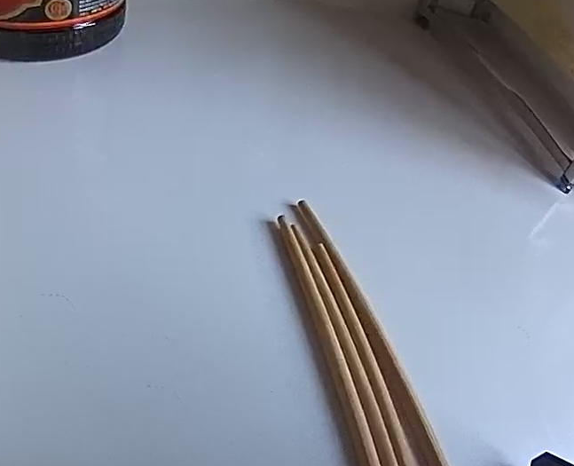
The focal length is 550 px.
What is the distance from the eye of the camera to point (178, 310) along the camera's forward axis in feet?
0.67

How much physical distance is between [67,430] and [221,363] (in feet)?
0.20

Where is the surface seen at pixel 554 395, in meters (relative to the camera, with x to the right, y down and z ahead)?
(0.140, 0.069, 0.245)

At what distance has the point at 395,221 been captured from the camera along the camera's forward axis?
0.919 ft

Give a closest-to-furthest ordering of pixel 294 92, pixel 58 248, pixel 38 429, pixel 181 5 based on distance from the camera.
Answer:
pixel 38 429 → pixel 58 248 → pixel 294 92 → pixel 181 5

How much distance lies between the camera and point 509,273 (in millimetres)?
288

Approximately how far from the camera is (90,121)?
26.4cm

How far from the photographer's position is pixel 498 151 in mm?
375

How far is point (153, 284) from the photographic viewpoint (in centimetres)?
20.8

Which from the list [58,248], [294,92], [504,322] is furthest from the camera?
[294,92]

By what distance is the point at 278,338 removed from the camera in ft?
0.69

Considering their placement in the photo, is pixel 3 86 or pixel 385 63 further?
pixel 385 63

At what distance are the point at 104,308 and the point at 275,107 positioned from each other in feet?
0.56

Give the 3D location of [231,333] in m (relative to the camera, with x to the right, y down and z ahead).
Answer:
(-0.021, 0.038, 0.205)

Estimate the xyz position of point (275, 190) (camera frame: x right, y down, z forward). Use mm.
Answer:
(-5, -21, 266)

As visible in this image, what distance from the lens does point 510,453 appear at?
0.700 ft

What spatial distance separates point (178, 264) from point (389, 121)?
7.47 inches

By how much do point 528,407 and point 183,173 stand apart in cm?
19.7

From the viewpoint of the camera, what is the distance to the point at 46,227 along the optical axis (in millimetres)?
212

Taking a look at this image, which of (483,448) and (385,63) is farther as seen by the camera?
(385,63)

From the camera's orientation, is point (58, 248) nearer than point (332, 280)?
Yes

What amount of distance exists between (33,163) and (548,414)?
273 millimetres

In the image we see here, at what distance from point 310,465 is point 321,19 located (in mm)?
356
